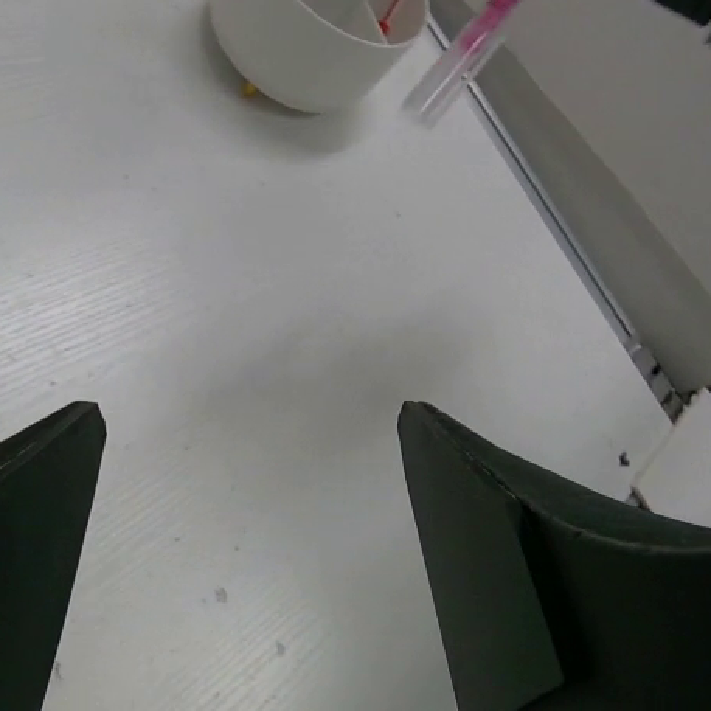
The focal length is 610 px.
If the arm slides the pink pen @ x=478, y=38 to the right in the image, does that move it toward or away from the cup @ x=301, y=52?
away from
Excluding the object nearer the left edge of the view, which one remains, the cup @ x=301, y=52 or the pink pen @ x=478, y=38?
the pink pen
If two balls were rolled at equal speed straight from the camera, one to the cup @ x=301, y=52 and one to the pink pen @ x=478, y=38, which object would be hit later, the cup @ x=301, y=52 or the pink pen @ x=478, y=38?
the cup
